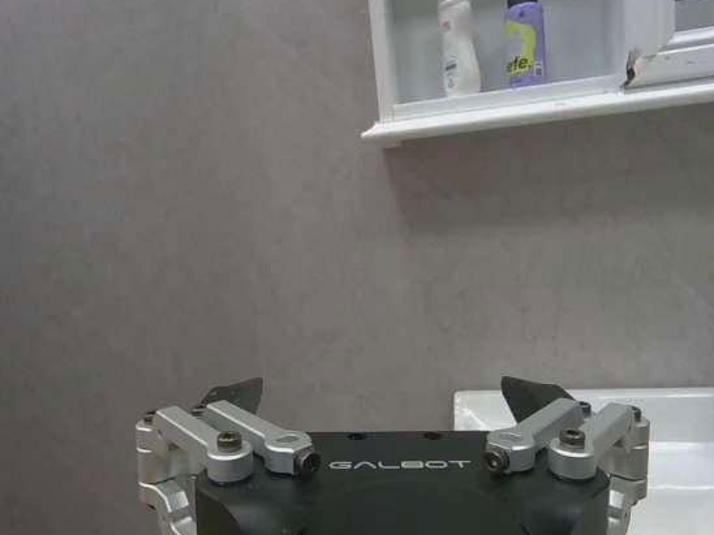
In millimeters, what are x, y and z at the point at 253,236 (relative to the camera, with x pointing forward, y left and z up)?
(814, 165, 50)

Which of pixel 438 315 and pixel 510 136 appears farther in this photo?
pixel 438 315

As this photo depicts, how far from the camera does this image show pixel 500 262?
0.731m

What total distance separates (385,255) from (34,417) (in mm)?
758

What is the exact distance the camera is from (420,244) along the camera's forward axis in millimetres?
753

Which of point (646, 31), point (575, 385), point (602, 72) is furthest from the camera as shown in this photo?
point (575, 385)

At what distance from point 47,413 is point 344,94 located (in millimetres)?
811

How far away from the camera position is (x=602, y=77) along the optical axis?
570 mm

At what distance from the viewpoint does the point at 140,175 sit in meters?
0.844

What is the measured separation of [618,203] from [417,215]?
0.270m

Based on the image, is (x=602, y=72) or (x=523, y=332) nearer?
(x=602, y=72)

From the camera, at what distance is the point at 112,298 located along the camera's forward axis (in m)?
0.893

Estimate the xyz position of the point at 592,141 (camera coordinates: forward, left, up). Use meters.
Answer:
(0.678, -0.312, 0.168)

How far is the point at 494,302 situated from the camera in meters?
0.742

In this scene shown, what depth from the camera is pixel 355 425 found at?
2.699 feet

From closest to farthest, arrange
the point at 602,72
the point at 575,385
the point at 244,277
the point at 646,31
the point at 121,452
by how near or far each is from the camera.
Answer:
the point at 646,31, the point at 602,72, the point at 575,385, the point at 244,277, the point at 121,452

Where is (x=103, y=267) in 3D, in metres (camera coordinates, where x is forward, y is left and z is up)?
(0.888, 0.442, 0.000)

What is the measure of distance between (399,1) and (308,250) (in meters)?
0.377

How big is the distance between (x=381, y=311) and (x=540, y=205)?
0.907 ft

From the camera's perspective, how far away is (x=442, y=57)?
70.3cm

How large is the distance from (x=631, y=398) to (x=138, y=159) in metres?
0.829

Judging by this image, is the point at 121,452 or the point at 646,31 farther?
the point at 121,452

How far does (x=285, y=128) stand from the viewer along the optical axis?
0.775 meters
